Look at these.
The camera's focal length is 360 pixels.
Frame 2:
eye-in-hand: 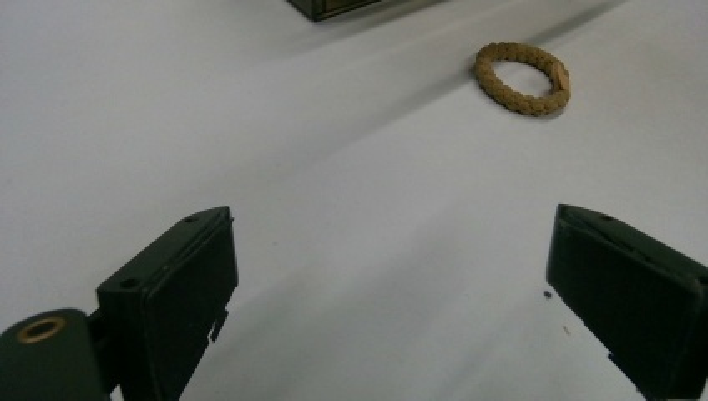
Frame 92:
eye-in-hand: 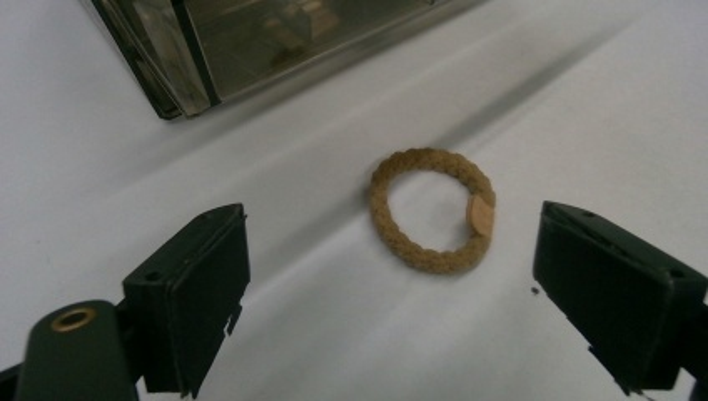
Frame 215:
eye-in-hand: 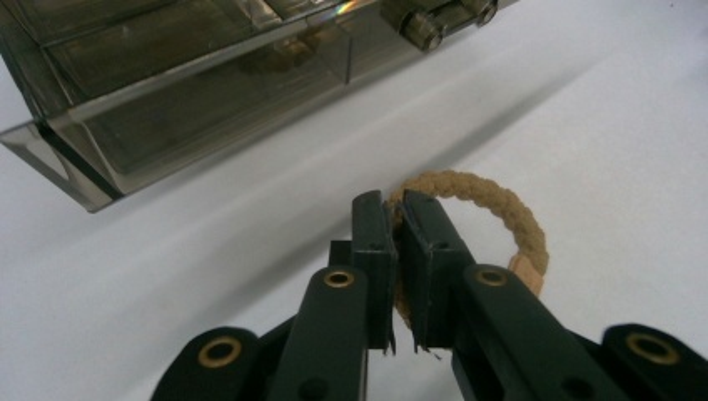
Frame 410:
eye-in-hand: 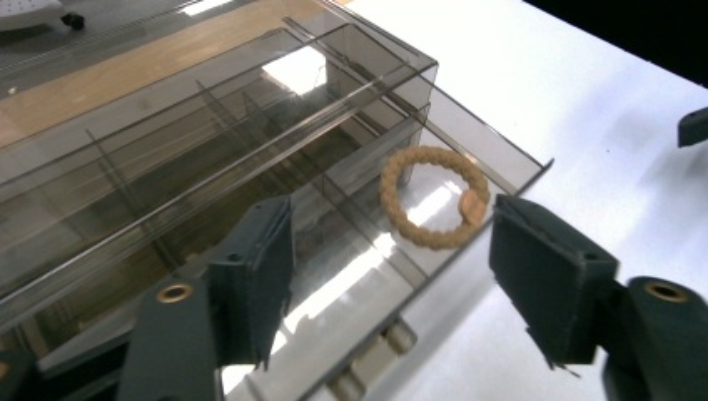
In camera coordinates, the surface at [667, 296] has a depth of 63 mm.
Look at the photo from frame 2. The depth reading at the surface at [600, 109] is 198 mm.
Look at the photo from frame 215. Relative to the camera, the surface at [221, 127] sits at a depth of 96 mm.
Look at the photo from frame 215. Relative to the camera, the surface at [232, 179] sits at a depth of 177 mm.
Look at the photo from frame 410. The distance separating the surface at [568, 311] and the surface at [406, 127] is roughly 137 mm.
